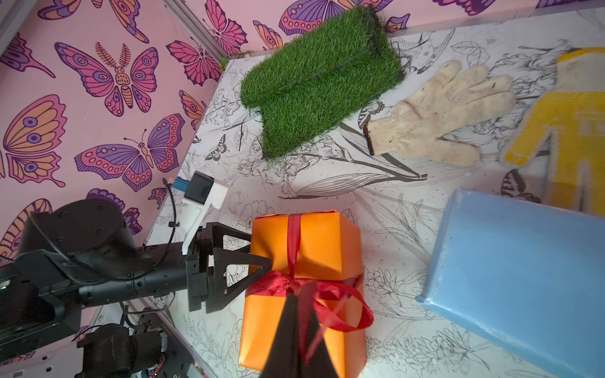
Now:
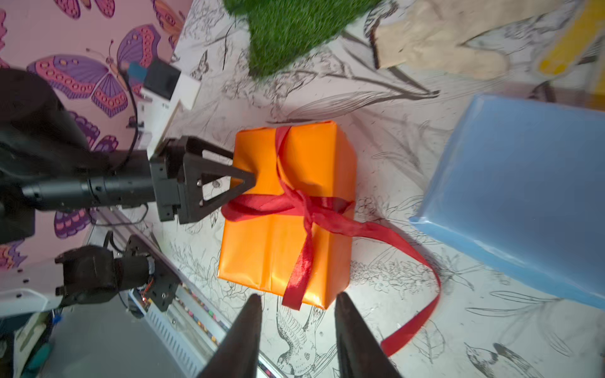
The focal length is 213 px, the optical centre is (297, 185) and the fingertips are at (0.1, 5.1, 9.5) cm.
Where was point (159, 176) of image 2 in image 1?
[192, 271]
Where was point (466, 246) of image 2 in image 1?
[470, 327]
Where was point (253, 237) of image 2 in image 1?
[270, 320]
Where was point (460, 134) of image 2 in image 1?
[448, 223]
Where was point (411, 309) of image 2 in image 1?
out of view
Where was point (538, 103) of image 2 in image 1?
[506, 200]
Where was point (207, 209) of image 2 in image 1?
[230, 296]
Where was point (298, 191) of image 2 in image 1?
[310, 276]
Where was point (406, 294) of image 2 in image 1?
[424, 373]
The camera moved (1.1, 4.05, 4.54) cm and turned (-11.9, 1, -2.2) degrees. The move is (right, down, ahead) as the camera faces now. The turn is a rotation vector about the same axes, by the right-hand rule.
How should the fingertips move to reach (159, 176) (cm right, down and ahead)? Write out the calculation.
In image 1: (192, 271)
Lens distortion: small, but non-square pixels can throw off triangulation
Depth by eye ≈ 20.3 cm
Right of the camera = (x - centre x) * depth / focal length = (159 - 297) * 20.3 / 213 = -13.2 cm
Down from the camera = (y - centre y) * depth / focal length = (176 - 185) * 20.3 / 213 = -0.9 cm
Offset = (right, down, depth) - fingertips = (-13.2, -0.9, 20.3) - (0.1, 5.1, 9.5) = (-13.3, -6.0, 10.8) cm
Would closing now pinch that exact spot? no
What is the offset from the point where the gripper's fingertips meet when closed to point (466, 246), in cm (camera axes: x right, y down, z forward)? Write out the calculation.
In image 1: (470, 327)
Lens distortion: small, but non-square pixels can throw off triangulation
Depth by eye ≈ 20.2 cm
Right of the camera ≈ 16.1 cm
Down from the camera ≈ 5.5 cm
Offset = (right, down, depth) - fingertips = (16.1, 5.5, 20.2) - (0.1, 5.1, 9.5) = (16.0, 0.4, 10.7) cm
Would closing now pinch that exact spot? no
